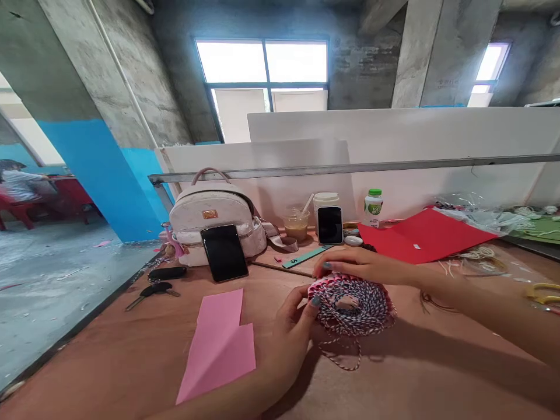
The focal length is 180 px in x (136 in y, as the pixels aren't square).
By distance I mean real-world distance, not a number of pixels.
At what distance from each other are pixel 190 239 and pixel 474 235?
2.491 ft

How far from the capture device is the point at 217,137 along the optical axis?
3590 mm

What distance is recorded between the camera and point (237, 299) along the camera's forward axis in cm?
39.0

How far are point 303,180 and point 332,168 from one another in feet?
0.387

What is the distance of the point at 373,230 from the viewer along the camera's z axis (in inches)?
24.42

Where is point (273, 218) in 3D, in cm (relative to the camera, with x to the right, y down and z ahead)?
(-2.1, 4.6, 71.9)

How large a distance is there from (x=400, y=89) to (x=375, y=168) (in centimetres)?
212.3

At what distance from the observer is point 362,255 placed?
0.830 ft

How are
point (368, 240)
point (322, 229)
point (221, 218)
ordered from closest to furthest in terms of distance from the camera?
point (221, 218) → point (368, 240) → point (322, 229)

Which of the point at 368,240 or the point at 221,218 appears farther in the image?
the point at 368,240

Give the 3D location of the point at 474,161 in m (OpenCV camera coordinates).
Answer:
(0.679, -0.224, 0.567)

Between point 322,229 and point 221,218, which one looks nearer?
point 221,218

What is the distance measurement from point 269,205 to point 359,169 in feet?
1.148

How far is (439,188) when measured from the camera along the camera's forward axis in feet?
2.084

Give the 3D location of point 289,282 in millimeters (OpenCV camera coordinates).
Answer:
(24, 218, 416)

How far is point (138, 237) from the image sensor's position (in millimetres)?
2667

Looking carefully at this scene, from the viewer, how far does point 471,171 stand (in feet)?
1.951

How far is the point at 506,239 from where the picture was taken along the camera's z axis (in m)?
0.485

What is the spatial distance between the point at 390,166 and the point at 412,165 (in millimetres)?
85

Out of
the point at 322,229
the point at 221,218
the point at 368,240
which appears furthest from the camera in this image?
the point at 322,229

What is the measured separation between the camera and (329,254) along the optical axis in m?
0.279

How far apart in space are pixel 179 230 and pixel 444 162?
0.837m
